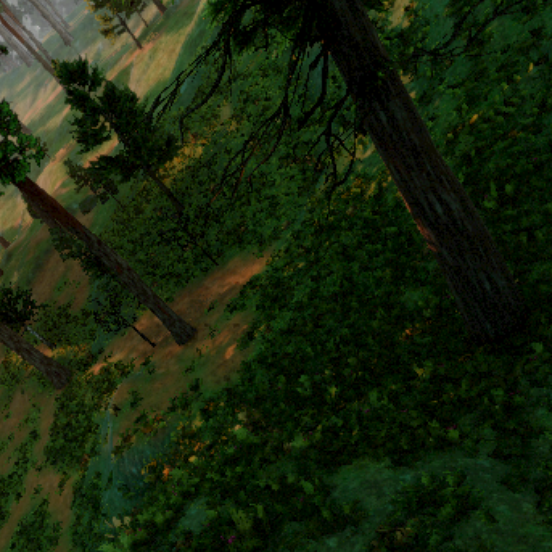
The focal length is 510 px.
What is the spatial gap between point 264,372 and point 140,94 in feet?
133

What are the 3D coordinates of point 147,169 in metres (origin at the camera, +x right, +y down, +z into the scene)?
(-6.66, -5.25, 26.28)

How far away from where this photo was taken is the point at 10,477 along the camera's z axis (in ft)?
78.6

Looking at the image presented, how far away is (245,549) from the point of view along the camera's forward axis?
19.9 feet

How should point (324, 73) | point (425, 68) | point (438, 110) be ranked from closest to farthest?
point (324, 73) < point (438, 110) < point (425, 68)

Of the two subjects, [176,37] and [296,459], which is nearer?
[296,459]

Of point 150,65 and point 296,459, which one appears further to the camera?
point 150,65

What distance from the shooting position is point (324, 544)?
228 inches

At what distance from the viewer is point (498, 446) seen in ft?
22.4

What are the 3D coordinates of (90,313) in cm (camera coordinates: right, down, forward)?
(-1141, 230, 3020)

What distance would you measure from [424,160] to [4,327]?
24.2 m

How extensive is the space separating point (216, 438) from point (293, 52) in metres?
10.4

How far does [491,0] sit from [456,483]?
43.2 feet

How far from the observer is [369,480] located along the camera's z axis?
682 cm

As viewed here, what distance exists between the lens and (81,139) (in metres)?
24.2

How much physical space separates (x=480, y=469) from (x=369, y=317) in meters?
6.64

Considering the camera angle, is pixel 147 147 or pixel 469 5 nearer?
pixel 469 5

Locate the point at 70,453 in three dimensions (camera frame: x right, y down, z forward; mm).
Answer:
(-9621, 8256, 22058)

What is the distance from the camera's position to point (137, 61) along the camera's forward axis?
53175 mm

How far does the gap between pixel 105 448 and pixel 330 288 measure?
11.3 meters

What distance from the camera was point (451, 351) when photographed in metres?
10.4

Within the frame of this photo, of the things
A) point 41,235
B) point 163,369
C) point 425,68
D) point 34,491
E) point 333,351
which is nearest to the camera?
point 333,351

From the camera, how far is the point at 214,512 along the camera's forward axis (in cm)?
716
